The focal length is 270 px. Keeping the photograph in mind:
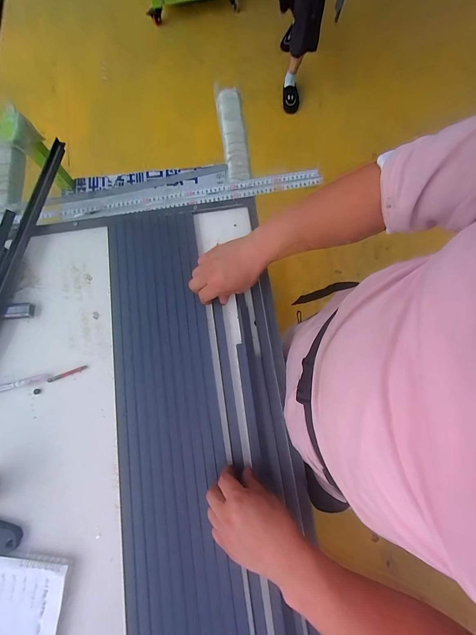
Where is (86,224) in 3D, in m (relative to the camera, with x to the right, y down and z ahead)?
(-0.306, -0.188, 0.544)

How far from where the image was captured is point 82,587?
393mm

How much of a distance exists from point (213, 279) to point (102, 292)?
0.228 metres

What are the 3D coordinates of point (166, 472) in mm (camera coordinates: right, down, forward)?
(-114, 248, 432)

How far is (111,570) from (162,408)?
23.6cm

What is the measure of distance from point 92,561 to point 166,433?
0.204m

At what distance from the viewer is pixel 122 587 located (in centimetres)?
39.6

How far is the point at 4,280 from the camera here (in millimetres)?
508

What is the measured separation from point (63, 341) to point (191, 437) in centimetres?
29.1

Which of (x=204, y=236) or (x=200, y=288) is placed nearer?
(x=200, y=288)

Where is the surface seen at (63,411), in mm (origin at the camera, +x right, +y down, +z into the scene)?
(-298, 161, 460)

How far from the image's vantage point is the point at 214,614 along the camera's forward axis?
38.1cm

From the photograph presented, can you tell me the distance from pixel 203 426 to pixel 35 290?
40.3 cm

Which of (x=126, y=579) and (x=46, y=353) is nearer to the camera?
(x=126, y=579)

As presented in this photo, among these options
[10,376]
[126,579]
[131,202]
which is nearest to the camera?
[126,579]

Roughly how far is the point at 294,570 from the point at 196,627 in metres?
0.201

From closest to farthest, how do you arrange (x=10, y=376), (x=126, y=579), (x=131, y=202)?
(x=126, y=579) < (x=10, y=376) < (x=131, y=202)

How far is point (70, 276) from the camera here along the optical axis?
51.8 cm

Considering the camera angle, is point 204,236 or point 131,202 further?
point 131,202

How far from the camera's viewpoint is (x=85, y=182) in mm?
895

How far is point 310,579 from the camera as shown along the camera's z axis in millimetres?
295

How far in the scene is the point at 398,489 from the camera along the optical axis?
23.8 centimetres

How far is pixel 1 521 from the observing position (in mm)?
419
